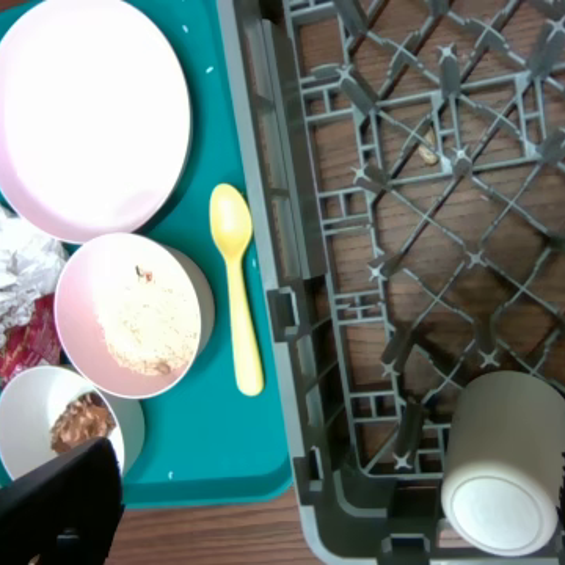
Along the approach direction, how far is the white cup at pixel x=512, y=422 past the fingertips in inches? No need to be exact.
6 in

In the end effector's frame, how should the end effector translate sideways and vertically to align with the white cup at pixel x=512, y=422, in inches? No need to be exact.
4 in right, 4 in down

